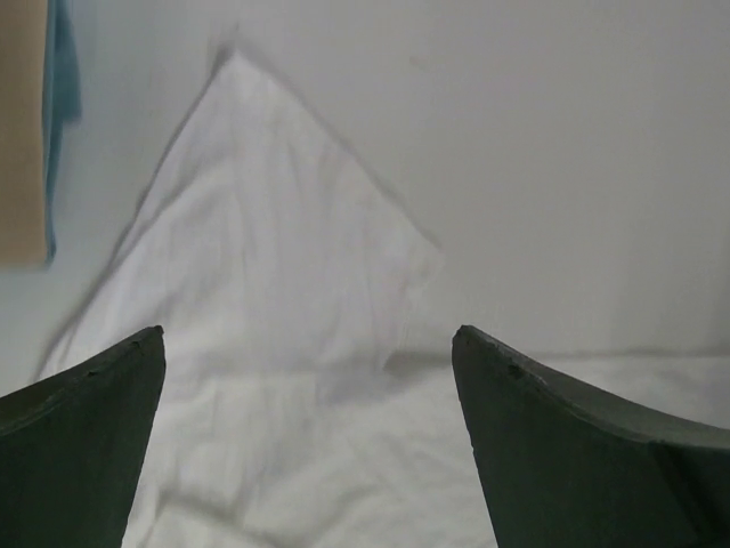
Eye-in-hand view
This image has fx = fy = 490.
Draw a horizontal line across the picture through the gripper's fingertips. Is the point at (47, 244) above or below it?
above
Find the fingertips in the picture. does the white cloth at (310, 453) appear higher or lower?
lower
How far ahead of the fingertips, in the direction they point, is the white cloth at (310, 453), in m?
around 0.032 meters
